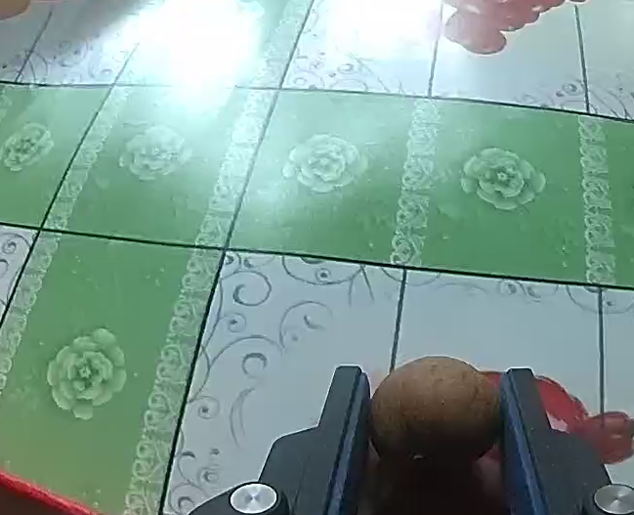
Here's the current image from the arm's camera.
The camera sees the point at (30, 111) at a depth of 7.6 in.
A string stretched from the point at (163, 279) to the point at (30, 111) would measure 3.7 in.
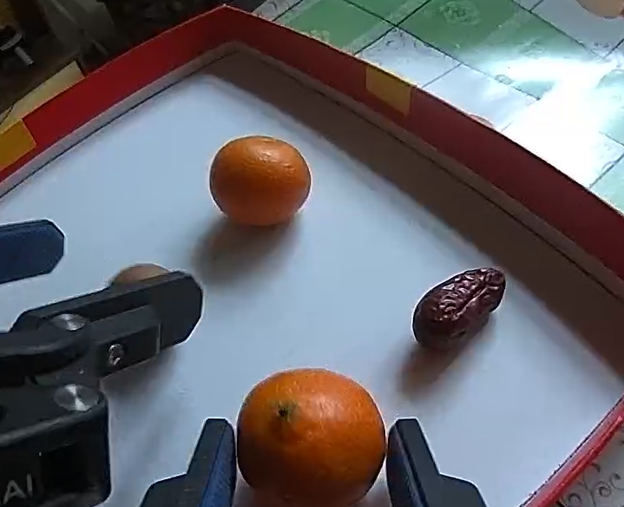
The camera sees the point at (76, 265) at a depth of 7.8 in.
A string stretched from the point at (538, 354) to the point at (486, 391) would measure 0.8 in.
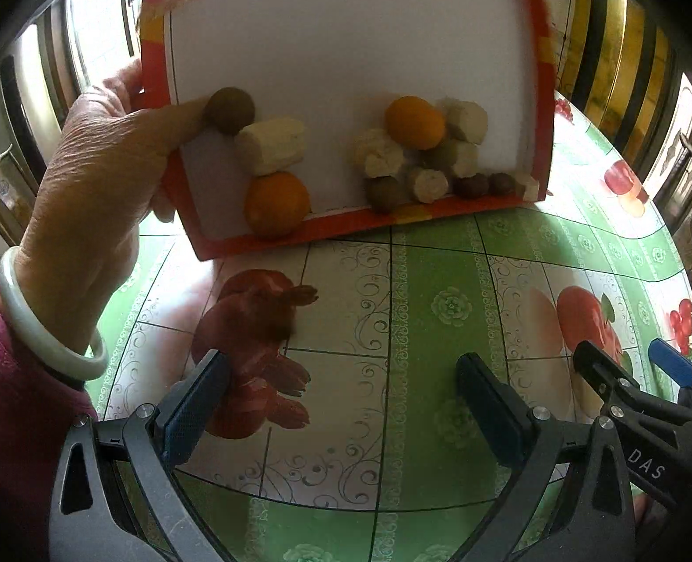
The camera sees the point at (155, 265) at a depth of 5.8 in.
A string stretched from the point at (564, 307) to the point at (433, 506) would measure 5.5 in.
